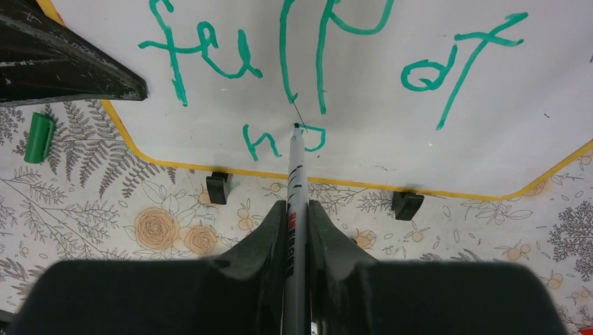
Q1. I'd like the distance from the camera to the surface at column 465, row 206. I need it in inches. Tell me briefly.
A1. It's about 10.4 inches away.

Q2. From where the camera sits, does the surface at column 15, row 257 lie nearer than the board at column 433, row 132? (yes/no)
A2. no

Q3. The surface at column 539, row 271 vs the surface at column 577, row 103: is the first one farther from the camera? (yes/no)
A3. yes

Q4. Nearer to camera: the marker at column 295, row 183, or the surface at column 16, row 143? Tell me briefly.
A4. Should be the marker at column 295, row 183.

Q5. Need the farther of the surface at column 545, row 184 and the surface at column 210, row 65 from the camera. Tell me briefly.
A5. The surface at column 545, row 184 is more distant.

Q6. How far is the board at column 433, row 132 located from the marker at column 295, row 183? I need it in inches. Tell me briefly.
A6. About 3.9 inches apart.

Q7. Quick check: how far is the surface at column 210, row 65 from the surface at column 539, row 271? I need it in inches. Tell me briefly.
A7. Roughly 12.6 inches.

